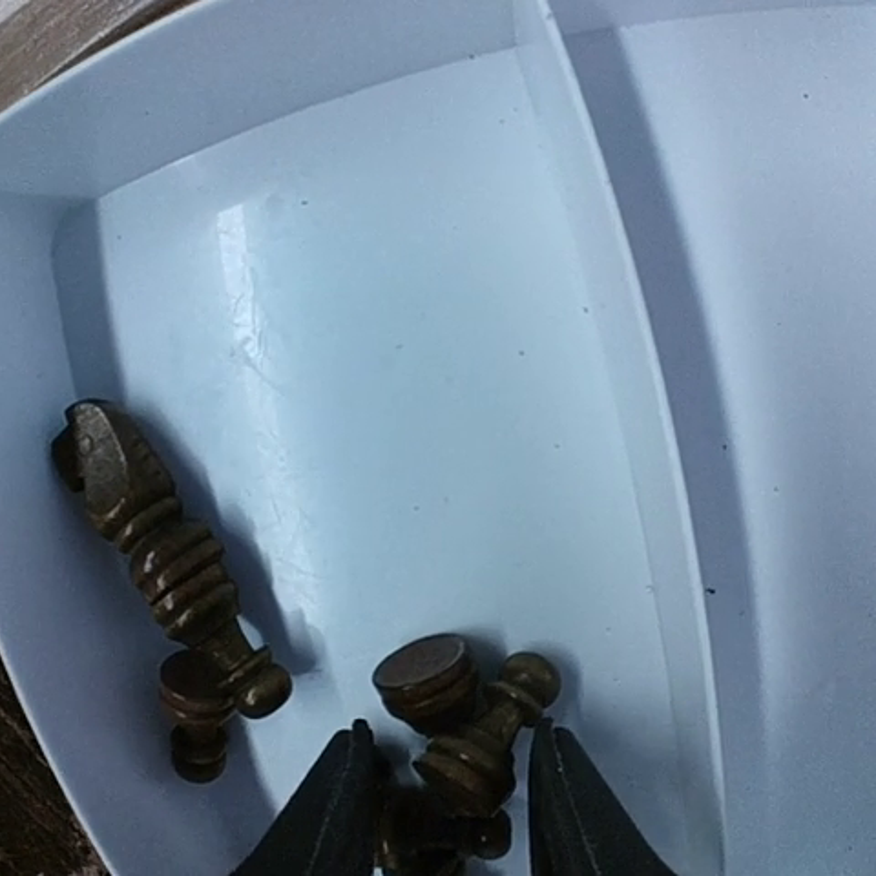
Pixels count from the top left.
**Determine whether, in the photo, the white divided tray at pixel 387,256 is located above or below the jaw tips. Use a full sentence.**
The white divided tray at pixel 387,256 appears above the jaw tips in the photo.

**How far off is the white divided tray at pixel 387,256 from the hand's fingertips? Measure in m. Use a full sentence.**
The Euclidean distance from the gripper fingertips to the white divided tray at pixel 387,256 is 0.083 m.

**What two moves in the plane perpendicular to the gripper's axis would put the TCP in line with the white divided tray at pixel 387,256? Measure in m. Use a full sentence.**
The in-plane displacement from the gripper axis to the white divided tray at pixel 387,256 amounts to 0.011 m left and 0.072 m up.

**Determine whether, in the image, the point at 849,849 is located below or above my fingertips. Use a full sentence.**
The point at 849,849 appears below the fingertips in the image.

